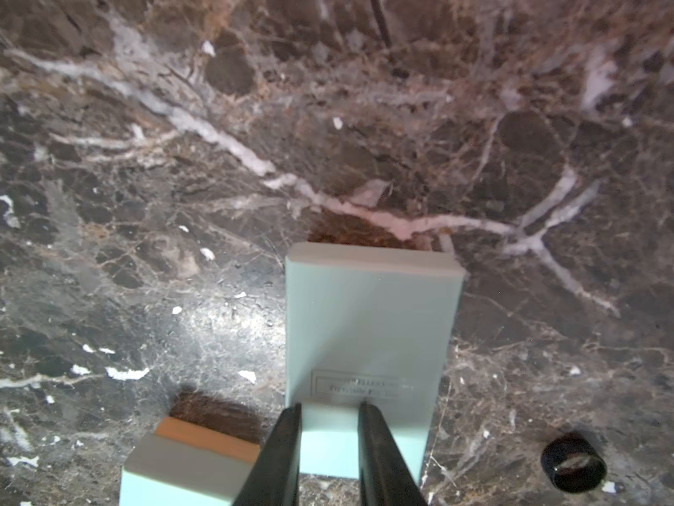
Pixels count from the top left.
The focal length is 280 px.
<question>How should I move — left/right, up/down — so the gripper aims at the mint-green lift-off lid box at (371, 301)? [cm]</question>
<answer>Right 1.2 centimetres, up 4.1 centimetres</answer>
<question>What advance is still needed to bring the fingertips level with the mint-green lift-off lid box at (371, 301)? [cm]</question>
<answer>0.6 centimetres</answer>
